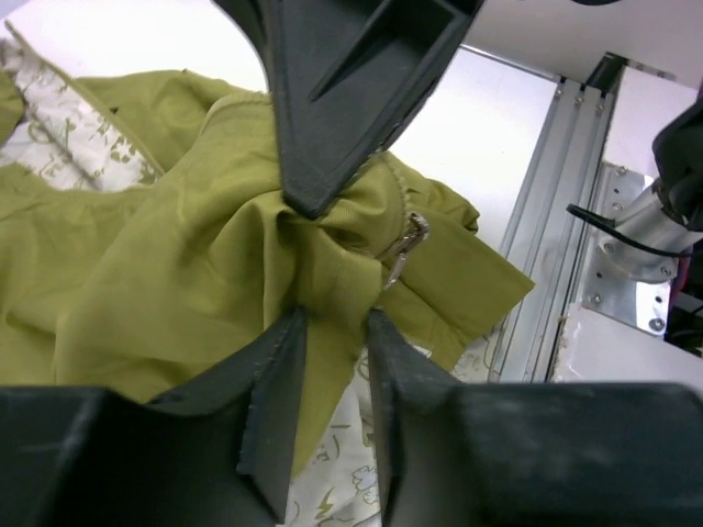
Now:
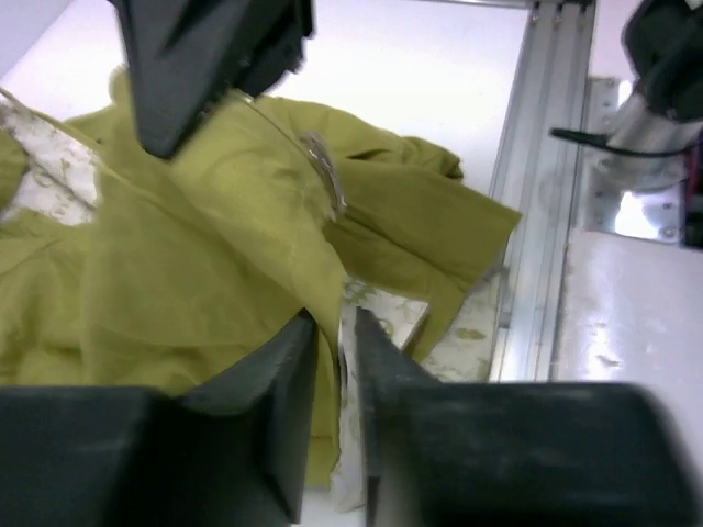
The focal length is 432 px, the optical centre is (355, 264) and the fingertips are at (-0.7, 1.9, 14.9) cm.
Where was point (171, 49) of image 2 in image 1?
[325, 94]
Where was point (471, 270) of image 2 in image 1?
[475, 327]
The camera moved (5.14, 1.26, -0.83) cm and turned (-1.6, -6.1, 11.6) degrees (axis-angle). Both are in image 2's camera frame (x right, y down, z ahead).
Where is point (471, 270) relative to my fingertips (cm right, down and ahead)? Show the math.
Same point in image 1: (475, 327)
Lens distortion: small
With the camera's turn undone = (475, 327) rotated by (1.6, 6.1, -11.6) degrees = (535, 286)
Shift in x = 535 − 471 = 64 px
Pixels from centre = 535 − 355 = 180 px
Depth = (focal length × move right − pixels from centre × move ahead) ÷ shift = (432 × 5.14 − 180 × (-0.83)) ÷ 64 = (2220.48 − (-149.4)) ÷ 64 = 2369.88 ÷ 64 = 37.0 cm
Right of the camera = (x − centre x) × depth ÷ focal length = (471 − 355) × 37.0 ÷ 432 = 9.9 cm
Down from the camera = (y − centre y) × depth ÷ focal length = (270 − 264) × 37.0 ÷ 432 = 0.5 cm
From the fingertips = (right, down, depth) − fingertips = (9.9, 0.5, 37.0) − (-0.7, 1.9, 14.9) = (10.6, -1.4, 22.1) cm
Would closing now pinch that exact spot? no
